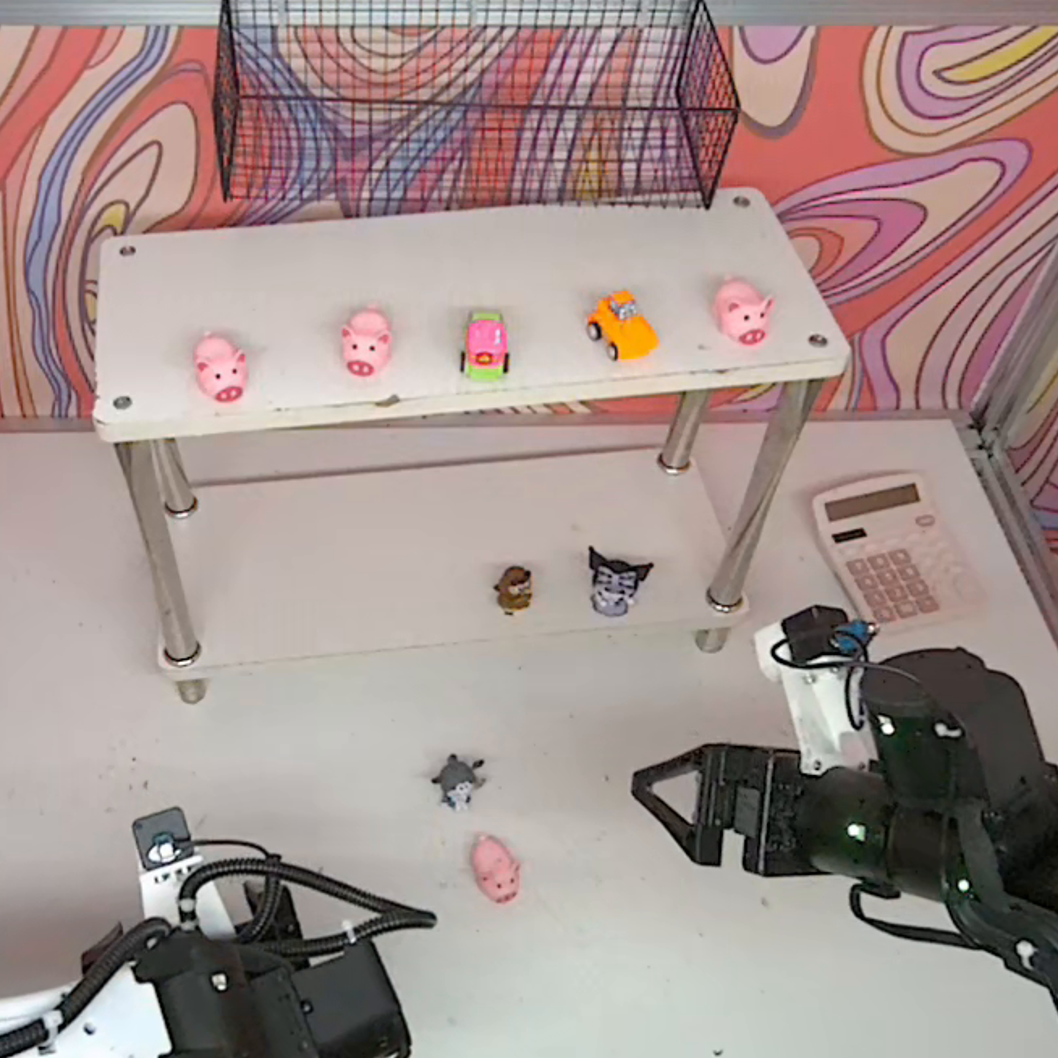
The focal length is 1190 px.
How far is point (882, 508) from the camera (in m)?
1.12
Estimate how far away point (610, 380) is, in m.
0.78
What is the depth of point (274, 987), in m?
0.63
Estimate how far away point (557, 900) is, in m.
0.91
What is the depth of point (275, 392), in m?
0.77
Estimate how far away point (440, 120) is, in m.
1.02
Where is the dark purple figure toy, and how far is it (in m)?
(615, 581), 0.959 m
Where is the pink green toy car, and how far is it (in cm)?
(484, 356), 74.9 cm
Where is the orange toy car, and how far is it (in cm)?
(613, 324), 77.7 cm
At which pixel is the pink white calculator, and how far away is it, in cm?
(892, 550), 110.4 cm
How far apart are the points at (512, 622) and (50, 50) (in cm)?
60.4
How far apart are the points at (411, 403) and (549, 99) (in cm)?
40.6
